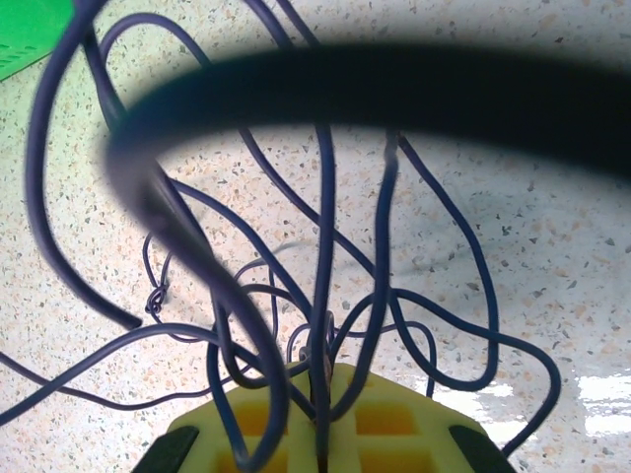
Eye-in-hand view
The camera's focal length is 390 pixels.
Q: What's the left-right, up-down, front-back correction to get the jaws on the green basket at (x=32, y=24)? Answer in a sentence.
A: You'd move 0.139 m left, 0.084 m up and 0.143 m forward.
